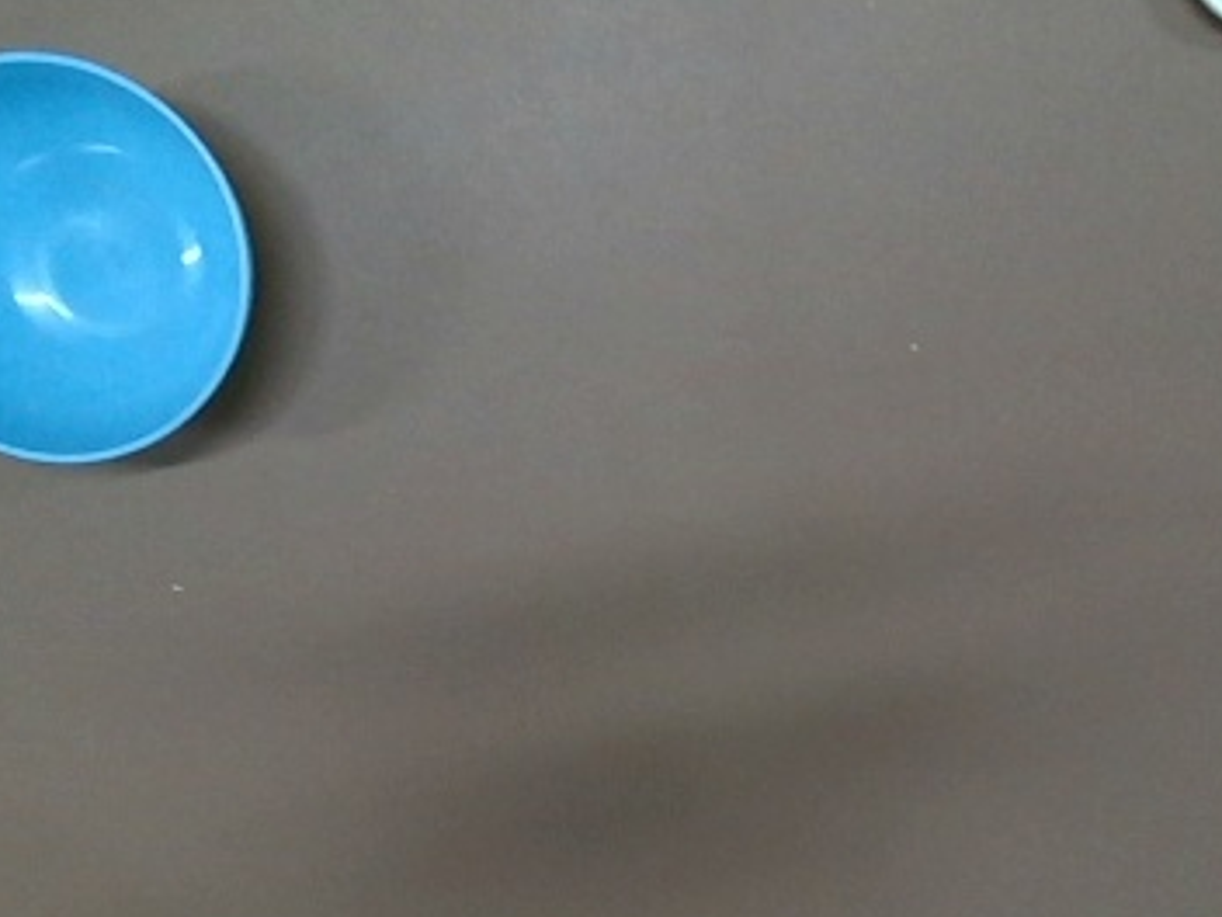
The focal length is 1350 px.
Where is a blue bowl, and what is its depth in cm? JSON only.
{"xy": [46, 251], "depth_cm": 49.3}
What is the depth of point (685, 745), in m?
0.558
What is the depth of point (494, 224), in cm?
50.8
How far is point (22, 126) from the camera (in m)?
0.467
